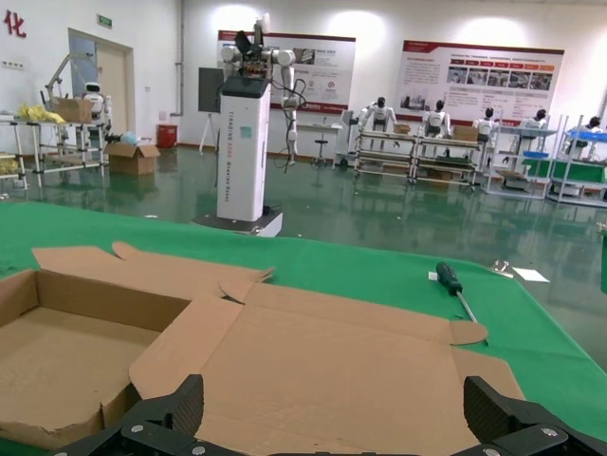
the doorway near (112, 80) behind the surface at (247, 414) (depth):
18.6 feet
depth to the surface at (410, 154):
20.6 feet
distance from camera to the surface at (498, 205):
16.8 feet
